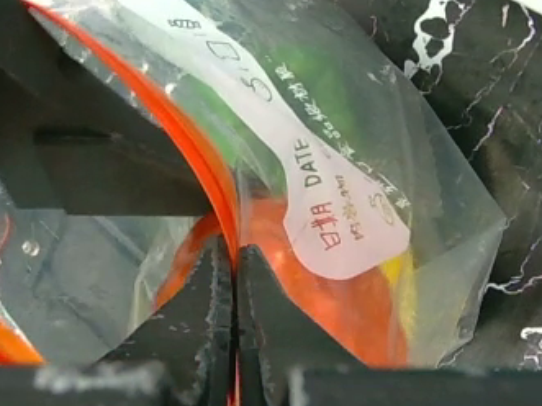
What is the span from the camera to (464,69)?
32.7 cm

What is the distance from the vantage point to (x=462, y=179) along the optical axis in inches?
12.37

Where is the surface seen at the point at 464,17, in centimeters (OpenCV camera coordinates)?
(9.9, -9.6, 32.9)

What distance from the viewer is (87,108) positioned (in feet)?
0.461

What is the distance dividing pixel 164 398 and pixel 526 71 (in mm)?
310

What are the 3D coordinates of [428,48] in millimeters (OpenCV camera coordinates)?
(83, -82, 339)

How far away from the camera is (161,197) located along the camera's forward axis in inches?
6.78

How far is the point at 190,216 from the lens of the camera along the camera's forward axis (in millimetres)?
187

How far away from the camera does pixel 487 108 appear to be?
319mm

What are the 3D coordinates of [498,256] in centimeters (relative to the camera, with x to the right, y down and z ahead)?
(10.8, 2.5, 31.1)

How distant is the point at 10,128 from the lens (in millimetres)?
138

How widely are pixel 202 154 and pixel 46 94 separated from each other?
0.118 ft

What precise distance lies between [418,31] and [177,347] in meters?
0.294

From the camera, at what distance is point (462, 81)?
0.327m

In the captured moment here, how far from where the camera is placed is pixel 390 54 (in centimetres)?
35.1
